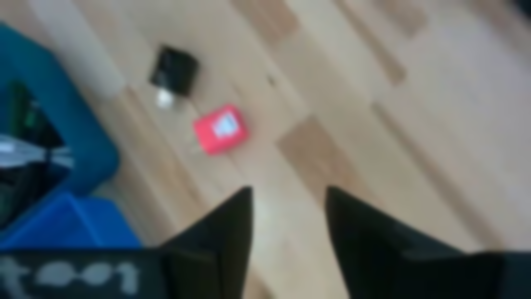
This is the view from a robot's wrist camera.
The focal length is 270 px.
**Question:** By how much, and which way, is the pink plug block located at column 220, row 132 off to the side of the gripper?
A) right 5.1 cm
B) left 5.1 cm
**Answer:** B) left 5.1 cm

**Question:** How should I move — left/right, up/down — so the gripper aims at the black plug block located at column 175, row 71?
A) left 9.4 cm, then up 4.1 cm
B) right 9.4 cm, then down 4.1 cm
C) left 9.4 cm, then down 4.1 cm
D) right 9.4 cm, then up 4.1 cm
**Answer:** A) left 9.4 cm, then up 4.1 cm

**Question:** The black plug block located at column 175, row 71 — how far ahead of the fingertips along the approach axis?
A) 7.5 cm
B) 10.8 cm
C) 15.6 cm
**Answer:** C) 15.6 cm

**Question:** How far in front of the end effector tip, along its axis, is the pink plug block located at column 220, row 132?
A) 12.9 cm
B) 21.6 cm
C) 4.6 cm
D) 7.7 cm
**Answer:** A) 12.9 cm

